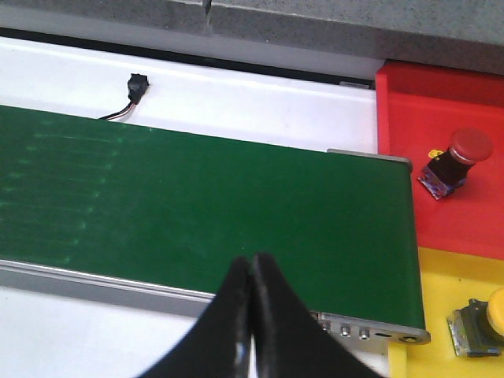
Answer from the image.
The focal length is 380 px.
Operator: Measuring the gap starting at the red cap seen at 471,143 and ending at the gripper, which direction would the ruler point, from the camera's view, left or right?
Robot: Left
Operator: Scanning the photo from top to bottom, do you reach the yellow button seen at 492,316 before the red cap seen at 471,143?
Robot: No
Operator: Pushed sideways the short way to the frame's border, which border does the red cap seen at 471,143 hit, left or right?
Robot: Right
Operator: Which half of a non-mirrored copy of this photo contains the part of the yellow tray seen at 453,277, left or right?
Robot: Right
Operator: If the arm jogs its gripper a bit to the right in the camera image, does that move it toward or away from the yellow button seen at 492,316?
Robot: Toward
